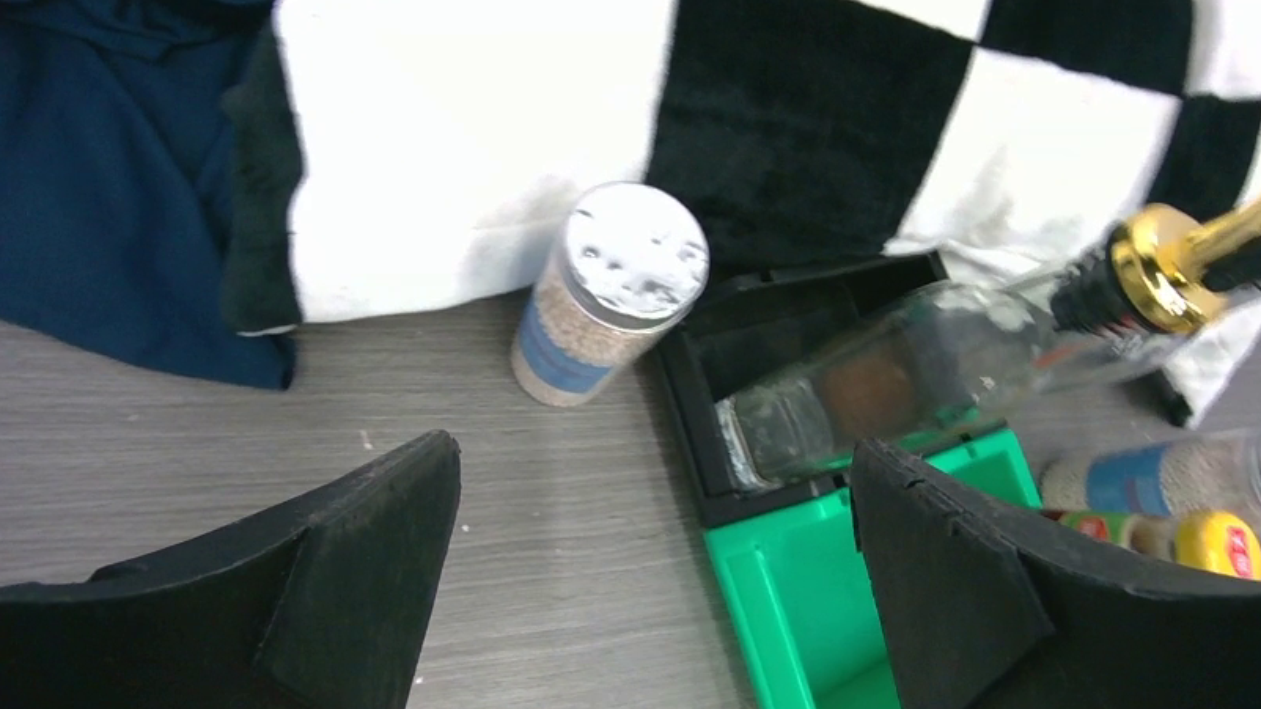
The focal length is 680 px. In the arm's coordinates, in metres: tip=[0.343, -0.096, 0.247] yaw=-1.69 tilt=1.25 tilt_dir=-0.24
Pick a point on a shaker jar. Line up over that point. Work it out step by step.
Shaker jar: pixel (1250, 472)
Where the gripper would land: (507, 545)
Gap right in the picture ≈ 0.368 m
Gap up in the picture ≈ 0.035 m
Picture right, in the arm's axes = (cos(yaw), sin(yaw)) = (cos(-1.69), sin(-1.69)) = (-0.119, -0.993)
Picture up, in the arm's axes = (-sin(yaw), cos(yaw)) = (0.993, -0.119)
Move = gap right * picture right + gap up * picture up = 0.368 * (-0.119, -0.993) + 0.035 * (0.993, -0.119) = (-0.009, -0.370) m
Goal = tip + move = (0.343, -0.096) + (-0.009, -0.370) = (0.334, -0.466) m
Distance to move = sqrt((-0.009)^2 + (-0.370)^2) = 0.370 m
Lined up before the move (within 0.02 m)? 0.370 >= 0.02, so no
